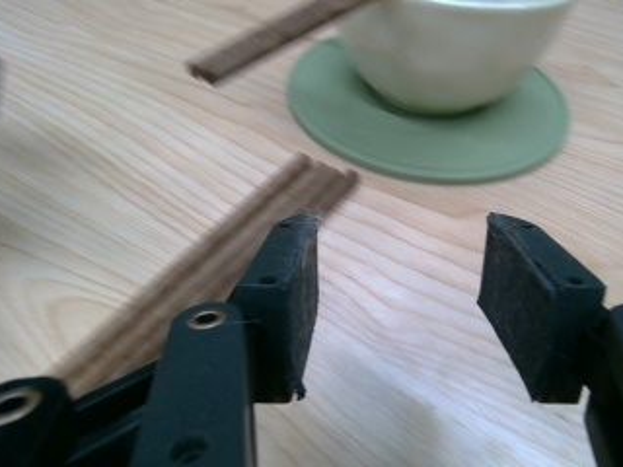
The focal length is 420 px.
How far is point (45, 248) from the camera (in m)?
0.158
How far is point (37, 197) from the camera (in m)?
0.174
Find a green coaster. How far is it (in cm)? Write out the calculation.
Pixel: (483, 144)
Edge pixels: (288, 96), (564, 139)
Size in the image = √((564 - 288)² + (139 - 96)²) = 279 px
Real size ≈ 14.8 cm
Depth = focal length × real size / size in the image = 420 × 14.8 / 279 = 22.3 cm
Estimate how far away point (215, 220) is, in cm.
17.3
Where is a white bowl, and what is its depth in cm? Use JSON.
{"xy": [444, 53], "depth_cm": 17.7}
